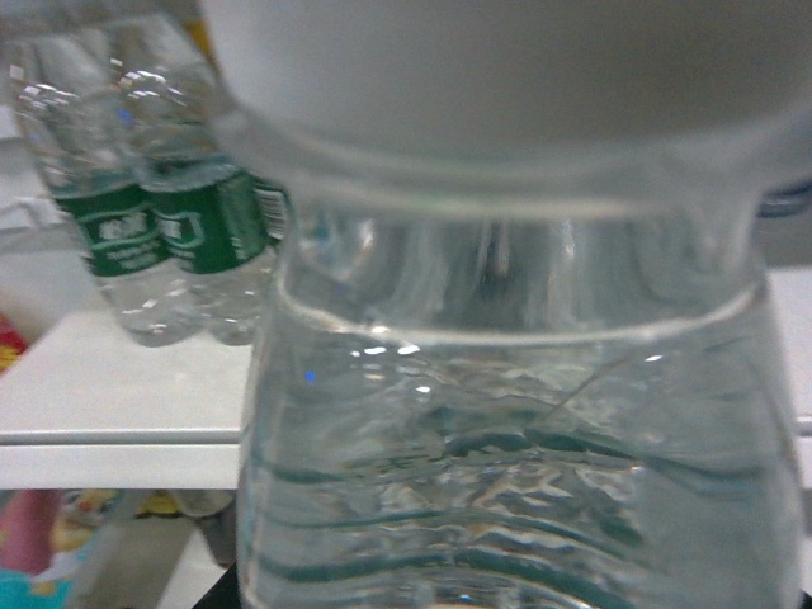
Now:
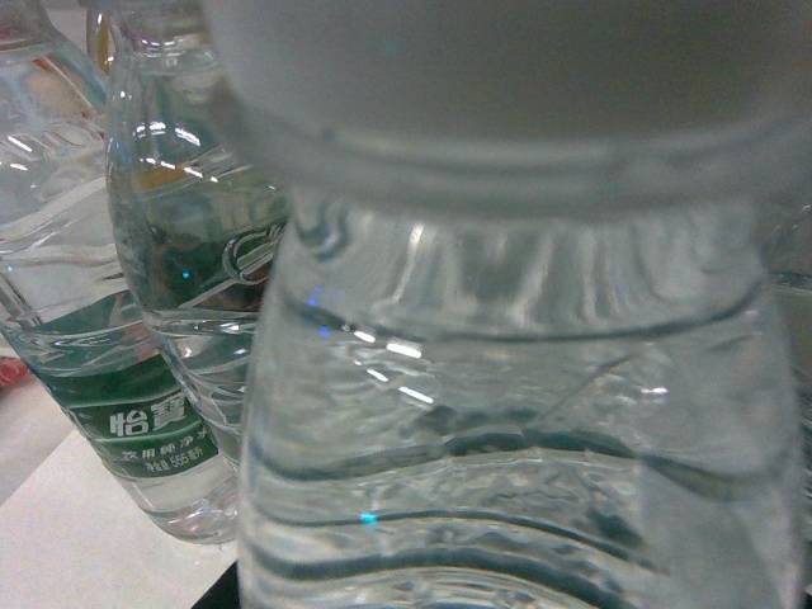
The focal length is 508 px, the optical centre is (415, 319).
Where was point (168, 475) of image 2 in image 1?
[133, 273]
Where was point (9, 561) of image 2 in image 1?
[27, 382]
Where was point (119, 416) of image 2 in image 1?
[106, 224]
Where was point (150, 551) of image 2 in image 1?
[123, 359]
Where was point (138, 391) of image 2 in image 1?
[116, 207]
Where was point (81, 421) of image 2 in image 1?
[84, 233]
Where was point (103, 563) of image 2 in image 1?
[92, 370]
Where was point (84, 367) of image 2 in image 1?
[87, 190]
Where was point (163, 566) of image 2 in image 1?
[133, 362]
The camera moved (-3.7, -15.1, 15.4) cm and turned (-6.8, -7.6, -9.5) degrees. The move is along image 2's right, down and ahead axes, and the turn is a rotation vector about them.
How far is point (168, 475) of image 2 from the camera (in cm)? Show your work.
Same point in image 1: (133, 273)
Lens distortion: small
Corrected for the turn = (133, 273) rotated by (6.8, 7.6, 9.5) degrees = (226, 177)
Disparity in y = 177 - 475 = -298 px
Pixels from centre = 177 - 319 = -142 px
Depth = (focal length × move down - pixels from centre × move ahead) / disparity = (508 × (-15.1) - (-142) × 15.4) / (-298) = (-7670.8 - (-2186.8)) / (-298) = -5484 / (-298) = 18.4 cm
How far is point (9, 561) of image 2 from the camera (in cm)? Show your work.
Same point in image 1: (27, 382)
Lens distortion: small
Corrected for the turn = (27, 382) rotated by (6.8, 7.6, 9.5) degrees = (125, 265)
Disparity in y = 265 - 561 = -296 px
Pixels from centre = 265 - 319 = -54 px
Depth = (focal length × move down - pixels from centre × move ahead) / disparity = (508 × (-15.1) - (-54) × 15.4) / (-296) = (-7670.8 - (-831.6)) / (-296) = -6839.2 / (-296) = 23.1 cm
